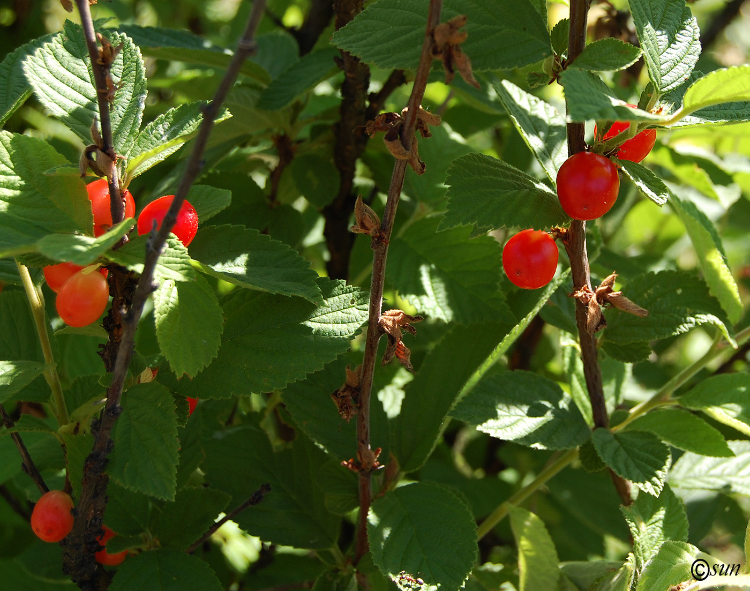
How far away from the viewer does the serrated green leaf at <278, 339> sit?
(A) 19.9 cm
(B) 150.1 cm
(C) 39.0 cm
(D) 76.5 cm
Answer: A
Depth of the thin twig at <230, 516> from the viewer?
(A) 89.4 cm
(B) 35.2 cm
(C) 22.1 cm
(D) 56.1 cm
Answer: C
Between the serrated green leaf at <278, 339> and the thin twig at <230, 516>, how far is it?
(A) 1.4 cm
(B) 2.6 cm
(C) 4.8 cm
(D) 0.8 cm
Answer: C
Find the depth of the spot at pixel <675, 440>.
(A) 21.4 cm
(B) 15.0 cm
(C) 10.5 cm
Answer: A
How far does the camera sit from the ripe red cherry at <587, 185>?
(A) 18.1 cm
(B) 28.8 cm
Answer: A
Depth of the spot at pixel <399, 54> from the viewer?
(A) 8.6 cm
(B) 18.4 cm
Answer: B
